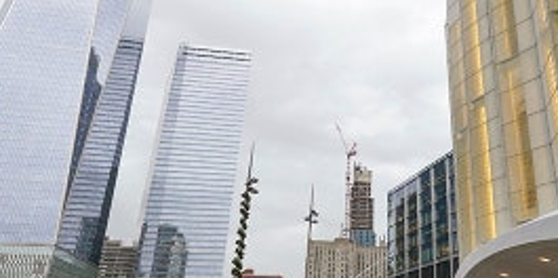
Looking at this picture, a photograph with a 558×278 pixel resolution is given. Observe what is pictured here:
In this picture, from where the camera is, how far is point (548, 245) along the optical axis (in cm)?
855

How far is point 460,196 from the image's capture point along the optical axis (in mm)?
23309

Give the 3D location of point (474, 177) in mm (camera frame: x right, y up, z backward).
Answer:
(8572, -1729, -20756)

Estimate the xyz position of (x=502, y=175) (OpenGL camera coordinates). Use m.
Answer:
(8.76, -1.49, -18.41)

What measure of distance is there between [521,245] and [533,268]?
68.2 inches

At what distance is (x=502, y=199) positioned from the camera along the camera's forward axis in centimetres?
1819

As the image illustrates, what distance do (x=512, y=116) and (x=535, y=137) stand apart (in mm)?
1850

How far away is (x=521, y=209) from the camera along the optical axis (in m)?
16.4

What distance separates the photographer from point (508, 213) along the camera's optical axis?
57.9ft

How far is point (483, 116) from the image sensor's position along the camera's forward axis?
20869 mm

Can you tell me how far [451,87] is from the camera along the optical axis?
2526cm

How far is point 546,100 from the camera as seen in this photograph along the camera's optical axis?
1548 centimetres

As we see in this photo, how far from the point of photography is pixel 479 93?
70.8ft

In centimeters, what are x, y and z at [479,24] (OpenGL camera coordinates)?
(939, 535, -2184)
